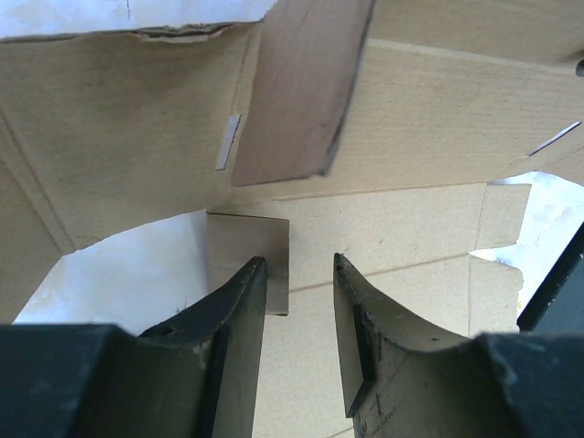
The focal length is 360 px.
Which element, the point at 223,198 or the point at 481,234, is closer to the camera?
the point at 223,198

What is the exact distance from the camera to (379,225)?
0.658 ft

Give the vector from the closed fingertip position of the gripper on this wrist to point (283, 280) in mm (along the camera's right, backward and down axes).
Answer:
(-7, -17, 9)

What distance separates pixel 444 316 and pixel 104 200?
0.689 feet

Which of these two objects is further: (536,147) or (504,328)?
(504,328)

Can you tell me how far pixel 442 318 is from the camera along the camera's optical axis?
0.232 metres

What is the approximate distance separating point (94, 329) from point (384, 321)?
6.2 cm

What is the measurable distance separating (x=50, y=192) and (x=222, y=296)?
0.197ft

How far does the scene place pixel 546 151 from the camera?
20.7 centimetres

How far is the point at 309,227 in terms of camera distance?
183 millimetres

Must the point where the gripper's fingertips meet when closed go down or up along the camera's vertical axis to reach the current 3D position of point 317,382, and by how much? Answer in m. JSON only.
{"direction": "down", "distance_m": 0.071}

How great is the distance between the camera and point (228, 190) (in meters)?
0.150

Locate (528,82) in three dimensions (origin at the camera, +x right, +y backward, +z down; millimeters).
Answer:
(85, -129, -50)

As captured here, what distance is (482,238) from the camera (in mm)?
241

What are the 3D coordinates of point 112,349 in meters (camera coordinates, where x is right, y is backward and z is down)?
(-0.018, -0.035, 0.013)

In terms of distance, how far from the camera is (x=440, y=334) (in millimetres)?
70

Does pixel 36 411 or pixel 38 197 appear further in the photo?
pixel 38 197

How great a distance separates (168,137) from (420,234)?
0.161 metres

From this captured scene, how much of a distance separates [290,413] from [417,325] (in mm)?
143

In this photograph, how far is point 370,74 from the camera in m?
0.105

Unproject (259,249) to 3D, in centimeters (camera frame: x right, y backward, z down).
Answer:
(-1.7, -16.2, 1.4)

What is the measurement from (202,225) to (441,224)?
145 millimetres

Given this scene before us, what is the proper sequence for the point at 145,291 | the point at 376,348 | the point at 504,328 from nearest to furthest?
1. the point at 376,348
2. the point at 145,291
3. the point at 504,328

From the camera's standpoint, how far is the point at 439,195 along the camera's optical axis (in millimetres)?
216

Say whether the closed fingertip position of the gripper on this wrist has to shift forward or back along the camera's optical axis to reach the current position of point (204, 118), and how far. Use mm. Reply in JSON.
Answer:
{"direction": "back", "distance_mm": 47}

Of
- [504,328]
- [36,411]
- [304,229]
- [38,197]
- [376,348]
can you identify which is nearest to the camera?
[36,411]

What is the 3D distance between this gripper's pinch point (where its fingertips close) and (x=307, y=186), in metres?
0.043
